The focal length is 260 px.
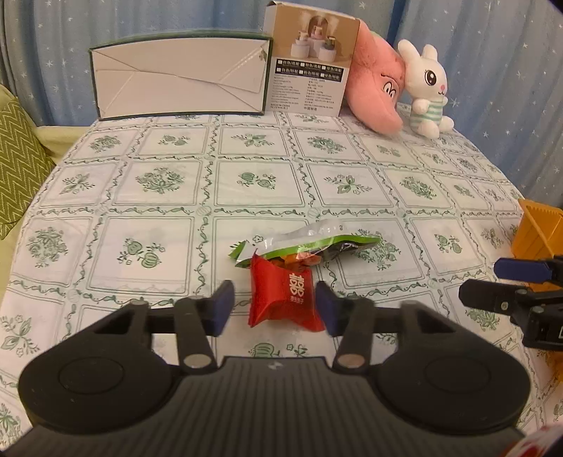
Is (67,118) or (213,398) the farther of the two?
(67,118)

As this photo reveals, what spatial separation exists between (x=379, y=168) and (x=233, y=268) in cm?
22.8

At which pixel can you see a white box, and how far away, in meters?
(179, 81), 0.318 meters

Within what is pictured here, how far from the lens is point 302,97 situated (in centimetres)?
38.6

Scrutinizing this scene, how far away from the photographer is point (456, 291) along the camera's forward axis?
197 millimetres

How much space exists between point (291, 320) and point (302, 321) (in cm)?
1.1

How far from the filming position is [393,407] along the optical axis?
0.138 feet

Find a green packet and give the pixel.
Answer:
(317, 244)

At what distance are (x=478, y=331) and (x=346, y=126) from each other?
34.5 cm

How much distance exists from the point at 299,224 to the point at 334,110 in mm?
272

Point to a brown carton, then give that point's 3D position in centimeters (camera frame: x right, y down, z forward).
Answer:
(310, 67), at (5.4, -23.8, 35.0)

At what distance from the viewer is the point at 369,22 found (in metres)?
0.442

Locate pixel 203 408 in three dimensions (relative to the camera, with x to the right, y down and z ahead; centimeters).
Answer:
(-1.5, 3.9, 4.4)

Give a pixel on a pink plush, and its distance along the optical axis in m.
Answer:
(377, 95), 0.373 m

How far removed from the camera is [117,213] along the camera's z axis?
0.689 ft

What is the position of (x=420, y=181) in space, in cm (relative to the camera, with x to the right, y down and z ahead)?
(19.3, -5.4, 30.9)

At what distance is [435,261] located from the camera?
0.722 feet

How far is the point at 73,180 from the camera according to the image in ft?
0.755

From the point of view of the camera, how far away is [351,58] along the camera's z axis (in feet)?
1.130

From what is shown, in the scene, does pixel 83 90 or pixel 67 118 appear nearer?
pixel 83 90

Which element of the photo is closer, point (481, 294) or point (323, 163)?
point (481, 294)

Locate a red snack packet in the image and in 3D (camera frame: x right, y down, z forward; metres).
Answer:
[282, 299], at (0.004, 0.042, 0.138)

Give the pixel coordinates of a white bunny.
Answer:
[428,91]
